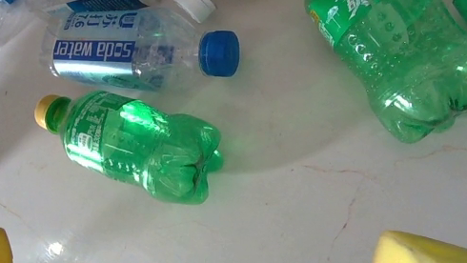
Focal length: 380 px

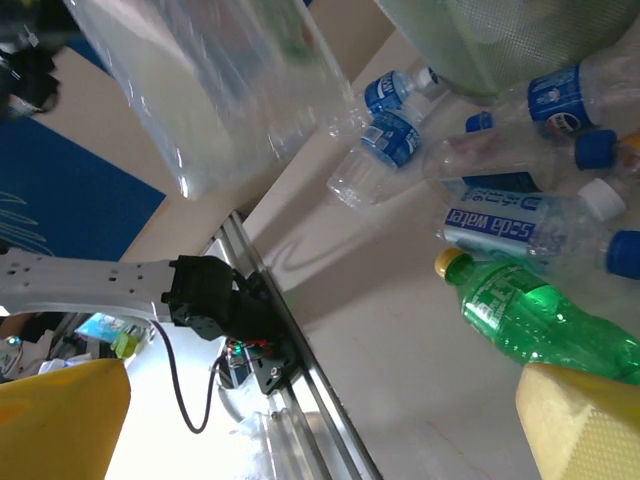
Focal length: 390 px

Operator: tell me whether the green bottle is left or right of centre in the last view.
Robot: right
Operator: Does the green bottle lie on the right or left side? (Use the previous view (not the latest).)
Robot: left
